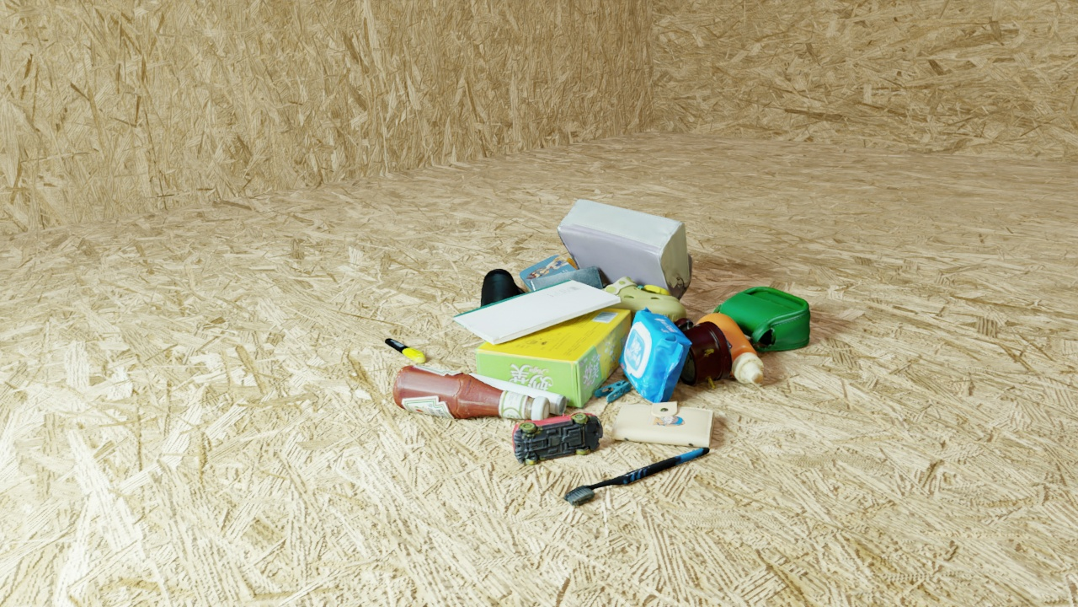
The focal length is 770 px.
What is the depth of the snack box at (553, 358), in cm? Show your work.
Opposite edges: (475, 370), (630, 327)
Actual span parallel to the image plane ≈ 23.1 cm
Span in pixels = √((630 - 475)² + (370 - 327)²) = 161 px
Depth = focal length · actual span / span in pixels = 770 · 23.1 / 161 = 110.5 cm
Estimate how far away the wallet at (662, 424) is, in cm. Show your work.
Opposite edges: (615, 418), (712, 427)
Actual span parallel to the image plane ≈ 11.7 cm
Span in pixels = √((712 - 615)² + (427 - 418)²) = 97 px
Depth = focal length · actual span / span in pixels = 770 · 11.7 / 97 = 92.9 cm
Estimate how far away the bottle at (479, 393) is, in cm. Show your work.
Opposite edges: (393, 386), (549, 410)
Actual span parallel to the image plane ≈ 20.4 cm
Span in pixels = √((549 - 393)² + (410 - 386)²) = 158 px
Depth = focal length · actual span / span in pixels = 770 · 20.4 / 158 = 99.4 cm
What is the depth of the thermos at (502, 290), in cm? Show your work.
Opposite edges: (480, 306), (524, 291)
Actual span parallel to the image plane ≈ 7.9 cm
Span in pixels = √((524 - 480)² + (306 - 291)²) = 46 px
Depth = focal length · actual span / span in pixels = 770 · 7.9 / 46 = 132.2 cm
